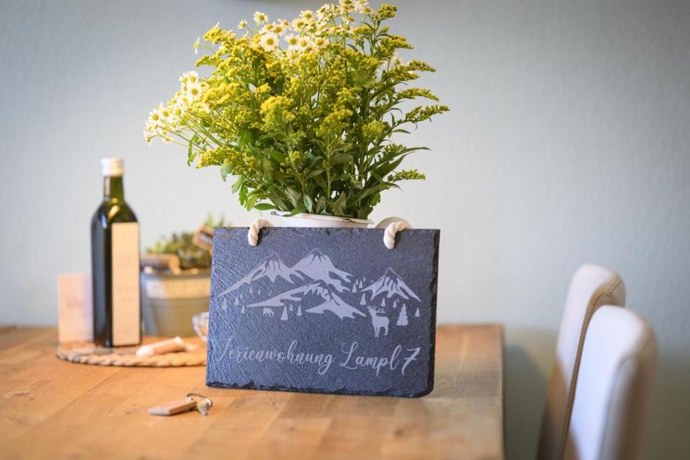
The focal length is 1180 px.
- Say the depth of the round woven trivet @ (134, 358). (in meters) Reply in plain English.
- The depth at the round woven trivet @ (134, 358) is 1.81 m.
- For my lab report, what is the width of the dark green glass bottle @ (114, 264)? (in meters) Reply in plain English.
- From the image, the width of the dark green glass bottle @ (114, 264) is estimated at 0.08 m.
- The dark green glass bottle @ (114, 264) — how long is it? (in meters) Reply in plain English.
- The longest visible dimension of the dark green glass bottle @ (114, 264) is 0.30 m.
